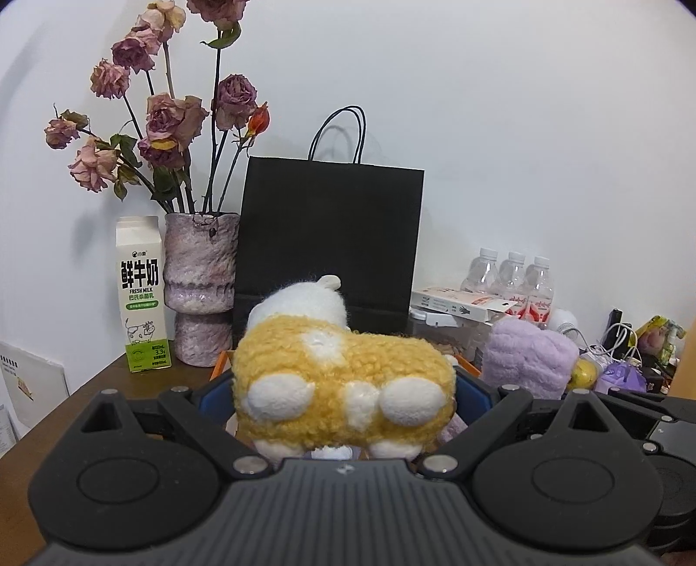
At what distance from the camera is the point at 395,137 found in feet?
1.688

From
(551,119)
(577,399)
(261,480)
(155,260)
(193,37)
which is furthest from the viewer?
(551,119)

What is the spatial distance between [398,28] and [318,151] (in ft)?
0.996

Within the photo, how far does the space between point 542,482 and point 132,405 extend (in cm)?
11.1

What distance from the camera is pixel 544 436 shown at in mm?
62

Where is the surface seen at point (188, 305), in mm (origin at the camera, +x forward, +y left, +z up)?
(435, 231, -22)

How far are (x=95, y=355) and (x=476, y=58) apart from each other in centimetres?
105.1

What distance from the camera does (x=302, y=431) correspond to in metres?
0.098

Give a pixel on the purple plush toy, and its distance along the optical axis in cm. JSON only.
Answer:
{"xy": [529, 362], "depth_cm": 14.4}

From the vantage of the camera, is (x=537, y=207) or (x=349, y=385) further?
(x=537, y=207)

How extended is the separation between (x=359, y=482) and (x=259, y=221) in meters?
0.424

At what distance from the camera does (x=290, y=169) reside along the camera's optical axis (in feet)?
1.406

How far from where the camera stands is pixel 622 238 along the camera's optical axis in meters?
0.555

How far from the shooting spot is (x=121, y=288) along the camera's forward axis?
384 mm

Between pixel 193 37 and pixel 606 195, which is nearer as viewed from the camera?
pixel 193 37

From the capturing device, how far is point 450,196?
539 mm

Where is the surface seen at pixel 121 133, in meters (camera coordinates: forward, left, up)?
(0.488, 0.461, 0.322)

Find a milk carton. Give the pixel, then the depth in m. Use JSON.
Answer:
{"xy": [142, 296], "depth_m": 0.406}

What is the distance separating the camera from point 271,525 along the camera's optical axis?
0.137ft
